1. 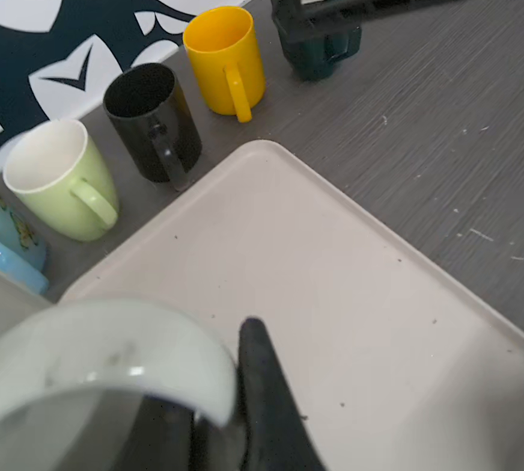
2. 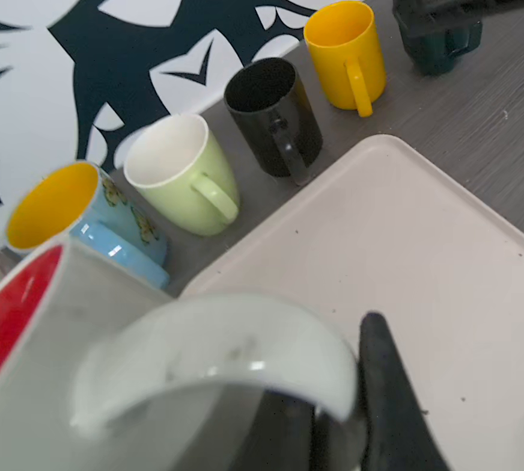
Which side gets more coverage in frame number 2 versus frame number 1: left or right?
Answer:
left
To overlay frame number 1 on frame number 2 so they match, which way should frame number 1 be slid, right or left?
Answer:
right
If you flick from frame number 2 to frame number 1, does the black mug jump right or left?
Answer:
left
